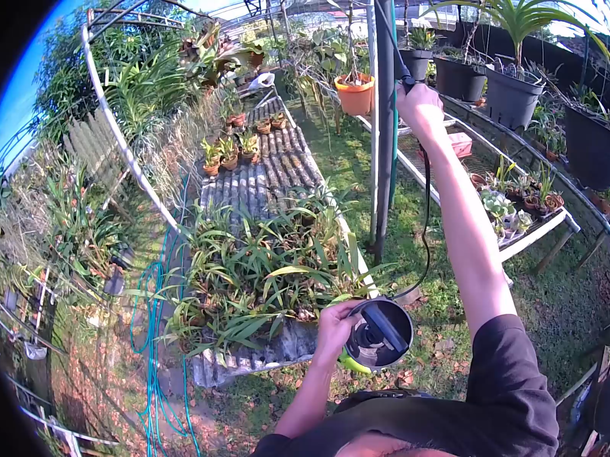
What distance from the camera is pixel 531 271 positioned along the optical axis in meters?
1.187

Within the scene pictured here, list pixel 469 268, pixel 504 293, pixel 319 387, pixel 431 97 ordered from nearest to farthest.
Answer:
pixel 504 293
pixel 469 268
pixel 431 97
pixel 319 387

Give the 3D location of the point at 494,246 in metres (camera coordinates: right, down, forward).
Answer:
(0.269, 0.025, 0.254)

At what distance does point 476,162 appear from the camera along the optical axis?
7.170 feet

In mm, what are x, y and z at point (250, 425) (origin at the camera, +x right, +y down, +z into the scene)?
(-399, 1220, 1058)

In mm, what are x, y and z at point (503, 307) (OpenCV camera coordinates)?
(251, 103, 207)

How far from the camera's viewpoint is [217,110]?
7.396 ft

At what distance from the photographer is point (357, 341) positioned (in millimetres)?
444

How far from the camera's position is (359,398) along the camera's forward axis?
1.387ft

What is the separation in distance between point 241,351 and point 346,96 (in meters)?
1.206

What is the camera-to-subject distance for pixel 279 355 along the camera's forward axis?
86.3cm

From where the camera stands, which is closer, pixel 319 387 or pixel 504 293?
pixel 504 293

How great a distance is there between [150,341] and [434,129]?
2.175m

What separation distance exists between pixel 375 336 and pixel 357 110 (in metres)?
0.959

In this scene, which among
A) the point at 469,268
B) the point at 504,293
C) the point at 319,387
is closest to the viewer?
the point at 504,293

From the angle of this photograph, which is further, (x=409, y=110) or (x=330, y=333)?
(x=330, y=333)

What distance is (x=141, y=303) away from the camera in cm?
175.2

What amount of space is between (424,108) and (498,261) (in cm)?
26.1

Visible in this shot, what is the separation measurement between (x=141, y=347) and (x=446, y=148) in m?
2.265

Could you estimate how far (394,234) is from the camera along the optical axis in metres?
1.858

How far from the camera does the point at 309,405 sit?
0.343 meters

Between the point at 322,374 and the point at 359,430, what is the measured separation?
0.162 m
